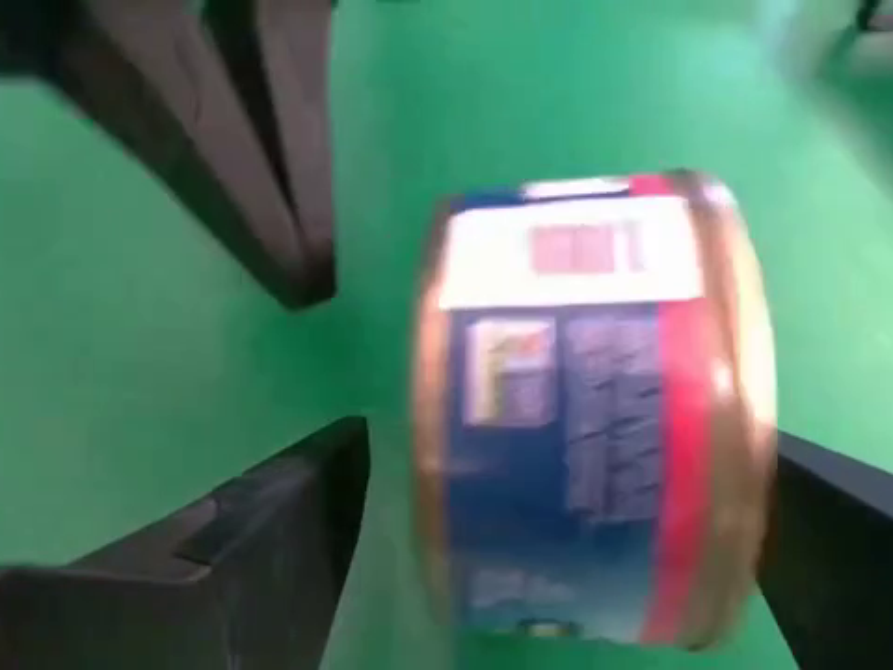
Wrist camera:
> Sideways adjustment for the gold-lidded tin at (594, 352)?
Right by 0.002 m.
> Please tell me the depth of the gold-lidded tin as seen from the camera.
0.073 m.
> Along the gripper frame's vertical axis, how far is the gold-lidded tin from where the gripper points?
Up by 0.028 m.
